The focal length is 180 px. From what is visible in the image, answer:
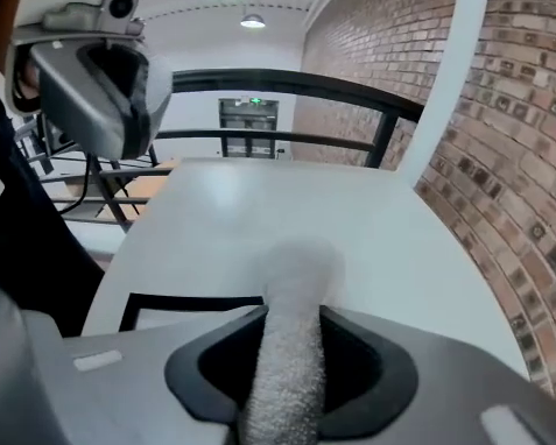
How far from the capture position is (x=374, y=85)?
2.879 ft

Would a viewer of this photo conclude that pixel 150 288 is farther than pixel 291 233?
No

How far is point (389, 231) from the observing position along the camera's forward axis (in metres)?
0.260

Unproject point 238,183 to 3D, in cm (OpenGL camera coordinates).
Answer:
(-7.7, 7.5, -33.1)

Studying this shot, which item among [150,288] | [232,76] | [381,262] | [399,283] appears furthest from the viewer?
[232,76]

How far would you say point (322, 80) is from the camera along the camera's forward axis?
1.535ft

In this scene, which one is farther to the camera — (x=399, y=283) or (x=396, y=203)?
(x=396, y=203)

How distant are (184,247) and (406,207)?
407mm

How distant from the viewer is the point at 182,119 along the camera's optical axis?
3811 mm

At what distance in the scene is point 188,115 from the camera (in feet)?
12.396

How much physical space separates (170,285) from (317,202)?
25.3 centimetres

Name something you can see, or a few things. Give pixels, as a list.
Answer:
- rolled grey cloth [280, 381]

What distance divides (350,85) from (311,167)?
1.236 ft

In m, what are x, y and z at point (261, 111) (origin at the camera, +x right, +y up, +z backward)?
(-0.447, 2.721, -3.868)

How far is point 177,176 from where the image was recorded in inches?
13.45

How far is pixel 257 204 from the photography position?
0.288m

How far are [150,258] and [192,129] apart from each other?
22.77 inches

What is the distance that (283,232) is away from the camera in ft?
0.808
